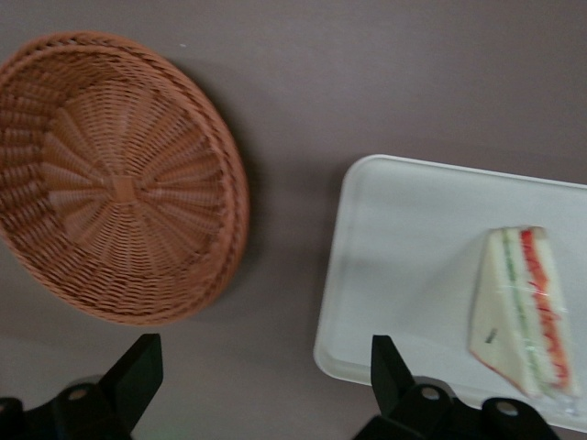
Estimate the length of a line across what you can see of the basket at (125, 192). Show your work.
Real size ≈ 28.6 cm
Opposite edges: (124, 38), (124, 323)
Size in the image = 323 − 38 = 285 px
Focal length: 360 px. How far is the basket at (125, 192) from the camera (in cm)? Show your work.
Distance = focal length × real size / size in the image = 360 × 28.6 / 285 = 36.1 cm
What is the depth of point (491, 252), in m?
0.352
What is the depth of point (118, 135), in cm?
37.0
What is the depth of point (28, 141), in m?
0.377
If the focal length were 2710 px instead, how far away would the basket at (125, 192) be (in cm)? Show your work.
Distance = focal length × real size / size in the image = 2710 × 28.6 / 285 = 272.0 cm
